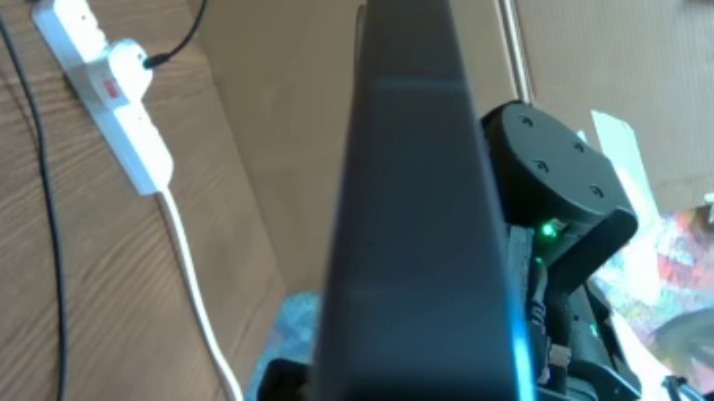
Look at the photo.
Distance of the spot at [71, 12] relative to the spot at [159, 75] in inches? ~8.1 inches
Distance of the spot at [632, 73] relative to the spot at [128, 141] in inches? ~27.1 inches
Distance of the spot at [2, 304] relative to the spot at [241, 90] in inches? ~22.9 inches
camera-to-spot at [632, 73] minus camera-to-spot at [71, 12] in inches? ~13.3 inches
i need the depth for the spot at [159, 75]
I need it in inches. ~30.2 inches
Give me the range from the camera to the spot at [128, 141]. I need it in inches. ~24.0 inches
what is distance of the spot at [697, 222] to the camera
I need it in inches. ~38.2 inches
